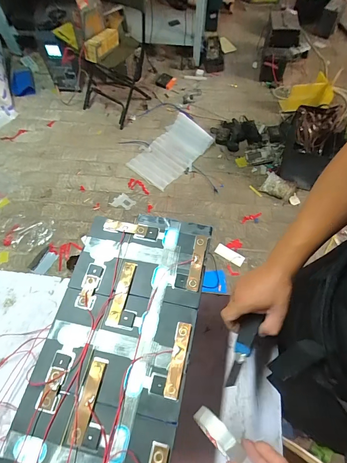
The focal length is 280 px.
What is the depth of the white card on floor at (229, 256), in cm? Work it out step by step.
Endpoints: (216, 247), (243, 263)
Real span ~ 16.6 cm
Span in pixels = sqrt((243 - 216)**2 + (263 - 247)**2) = 31 px
Distance = focal length * real span / span in pixels = 280 * 16.6 / 31 = 149.9 cm
